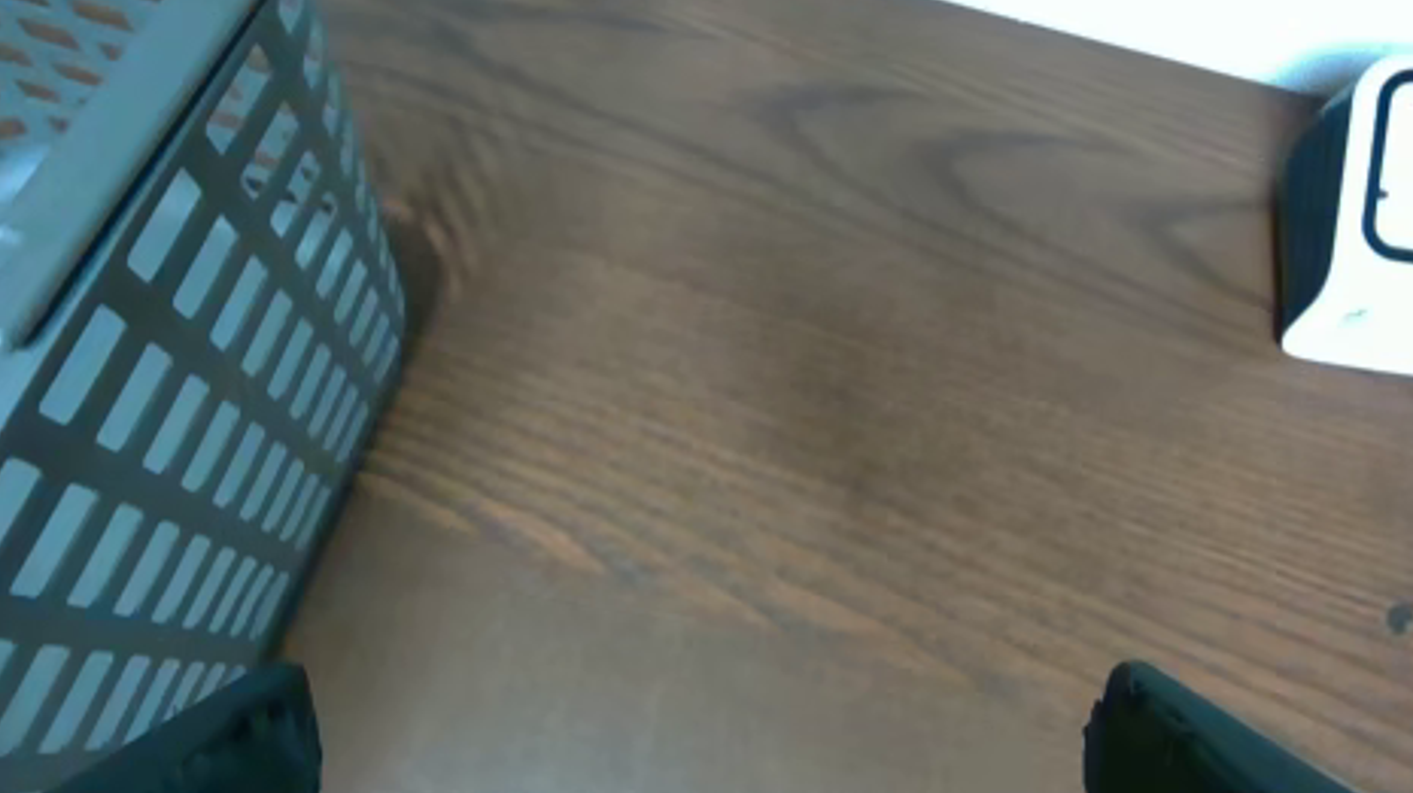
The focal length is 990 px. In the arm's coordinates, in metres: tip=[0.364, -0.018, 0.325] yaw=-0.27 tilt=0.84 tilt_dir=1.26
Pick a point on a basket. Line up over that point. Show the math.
Basket: pixel (62, 293)
Going straight down, the gripper lands at: (662, 753)
Error right in the picture ~ -0.111 m
Error up in the picture ~ 0.073 m
Picture right, in the arm's axes = (cos(yaw), sin(yaw)) = (cos(-0.27), sin(-0.27)) = (0.964, -0.267)
Picture up, in the arm's axes = (-sin(yaw), cos(yaw)) = (0.267, 0.964)
Move = error right * picture right + error up * picture up = -0.111 * (0.964, -0.267) + 0.073 * (0.267, 0.964) = (-0.088, 0.100) m
Goal = tip + move = (0.364, -0.018) + (-0.088, 0.100) = (0.276, 0.082) m
Length of the move = sqrt((-0.088)**2 + 0.100**2) = 0.133 m
Lined up already (within 0.02 m)? 0.133 >= 0.02, so no
